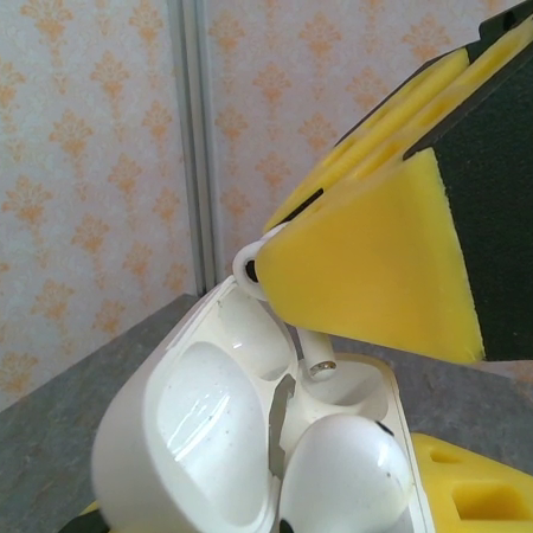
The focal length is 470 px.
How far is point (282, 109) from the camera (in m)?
0.67
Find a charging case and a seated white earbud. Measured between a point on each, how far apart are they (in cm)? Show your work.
Charging case: pixel (185, 486), depth ≈ 4.7 cm
Seated white earbud: pixel (348, 490), depth ≈ 5.1 cm
Gap across the image ≈ 1.7 cm
Depth gap = 5.1 - 4.7 = 0.4 cm
Distance = sqrt(gap across the image^2 + depth gap^2) = sqrt(1.7^2 + 0.4^2) = 1.7 cm
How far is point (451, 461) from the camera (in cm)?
7.3
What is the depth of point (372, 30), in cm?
58.1
